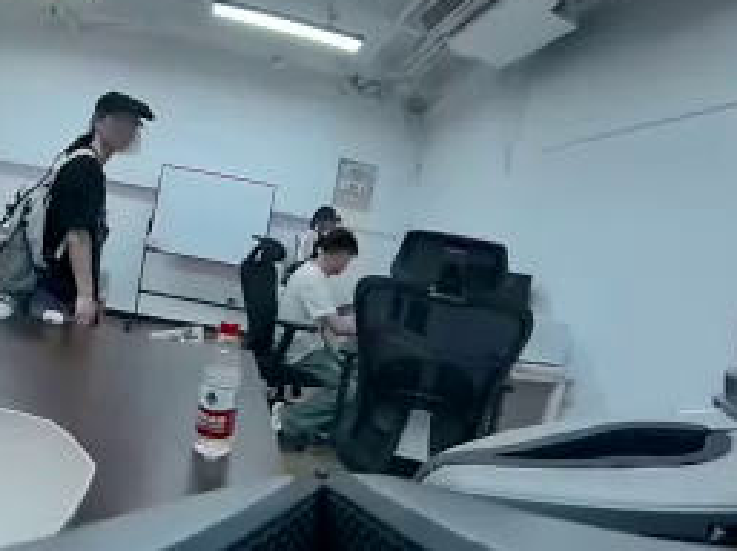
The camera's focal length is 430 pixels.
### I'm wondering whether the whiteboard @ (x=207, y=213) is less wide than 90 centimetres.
no

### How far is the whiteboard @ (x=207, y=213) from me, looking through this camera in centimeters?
492

